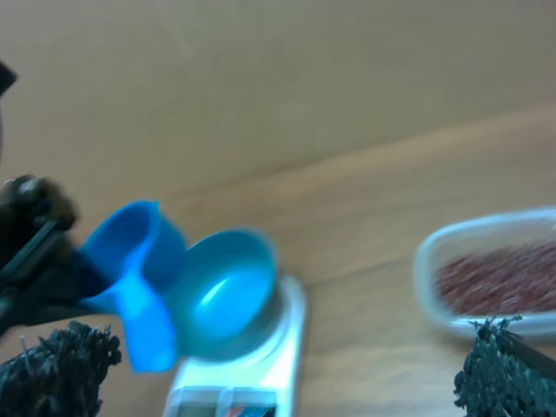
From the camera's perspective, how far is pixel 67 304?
0.838 ft

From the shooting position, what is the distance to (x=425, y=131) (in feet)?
2.013

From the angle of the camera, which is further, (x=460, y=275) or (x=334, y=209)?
(x=334, y=209)

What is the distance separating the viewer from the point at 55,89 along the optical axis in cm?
68.5

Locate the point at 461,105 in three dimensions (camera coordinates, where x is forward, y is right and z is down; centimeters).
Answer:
(58.2, 29.1, -16.2)

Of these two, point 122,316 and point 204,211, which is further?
point 204,211

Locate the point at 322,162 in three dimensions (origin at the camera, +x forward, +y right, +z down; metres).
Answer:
(0.679, 0.081, -0.083)

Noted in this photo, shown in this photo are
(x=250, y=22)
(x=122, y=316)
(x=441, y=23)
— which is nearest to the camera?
(x=122, y=316)

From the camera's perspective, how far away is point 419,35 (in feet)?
1.705

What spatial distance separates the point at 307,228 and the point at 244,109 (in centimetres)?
23.8

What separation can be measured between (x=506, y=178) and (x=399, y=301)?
22.0cm

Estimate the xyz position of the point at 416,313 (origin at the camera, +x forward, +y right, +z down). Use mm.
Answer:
(409, 153, 116)

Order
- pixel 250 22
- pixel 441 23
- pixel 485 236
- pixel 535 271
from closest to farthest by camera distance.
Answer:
pixel 535 271 → pixel 485 236 → pixel 441 23 → pixel 250 22

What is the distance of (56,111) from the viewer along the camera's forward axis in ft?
2.358

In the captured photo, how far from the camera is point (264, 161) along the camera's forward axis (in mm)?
725

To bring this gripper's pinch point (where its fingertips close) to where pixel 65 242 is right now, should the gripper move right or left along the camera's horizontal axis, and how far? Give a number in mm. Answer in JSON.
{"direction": "left", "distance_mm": 142}

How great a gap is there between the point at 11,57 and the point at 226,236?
1.696ft

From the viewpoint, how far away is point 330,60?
56.7 cm

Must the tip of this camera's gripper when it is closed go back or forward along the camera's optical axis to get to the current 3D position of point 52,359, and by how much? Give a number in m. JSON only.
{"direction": "back", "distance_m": 0.020}

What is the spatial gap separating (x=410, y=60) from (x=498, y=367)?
55.1 cm

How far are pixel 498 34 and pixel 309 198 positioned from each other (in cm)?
35.8

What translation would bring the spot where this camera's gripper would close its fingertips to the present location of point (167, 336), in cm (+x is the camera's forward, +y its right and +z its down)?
(10.7, -6.2, 3.4)

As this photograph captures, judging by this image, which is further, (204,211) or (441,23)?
(204,211)

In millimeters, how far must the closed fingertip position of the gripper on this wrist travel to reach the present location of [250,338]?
307

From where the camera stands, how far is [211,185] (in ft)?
2.602

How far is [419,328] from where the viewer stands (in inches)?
15.59

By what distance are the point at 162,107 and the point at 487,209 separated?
0.545 meters
